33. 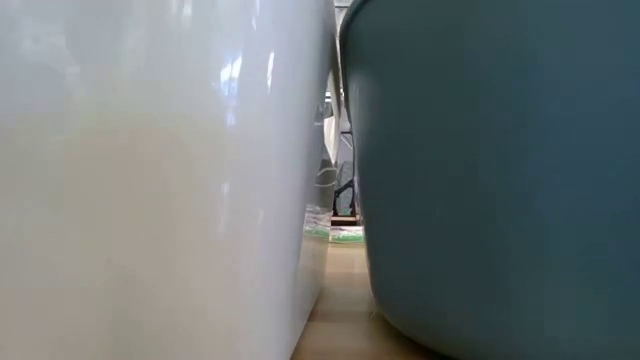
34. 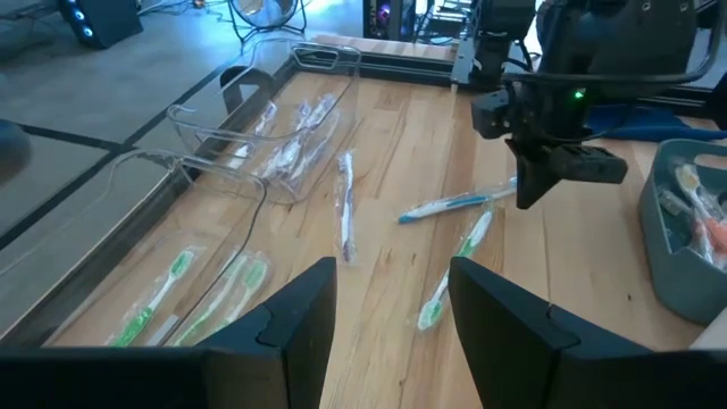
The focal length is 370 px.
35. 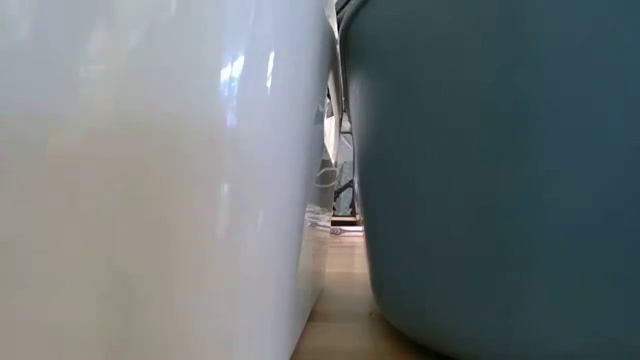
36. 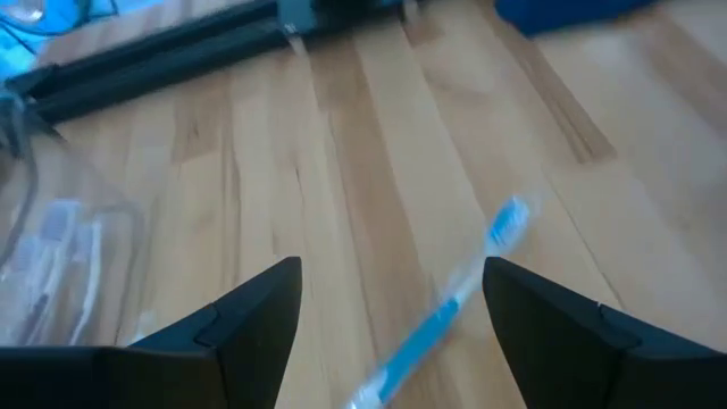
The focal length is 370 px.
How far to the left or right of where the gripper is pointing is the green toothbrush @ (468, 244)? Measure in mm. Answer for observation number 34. Right: 103 mm
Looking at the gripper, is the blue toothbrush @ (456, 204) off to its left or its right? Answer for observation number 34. Right
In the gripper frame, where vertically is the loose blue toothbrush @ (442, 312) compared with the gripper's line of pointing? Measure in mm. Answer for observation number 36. Down: 60 mm
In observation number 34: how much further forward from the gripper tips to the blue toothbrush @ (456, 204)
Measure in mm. Roughly 331 mm
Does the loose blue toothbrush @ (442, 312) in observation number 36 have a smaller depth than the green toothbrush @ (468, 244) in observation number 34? Yes
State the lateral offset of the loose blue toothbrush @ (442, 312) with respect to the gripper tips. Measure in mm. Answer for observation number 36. Right: 29 mm
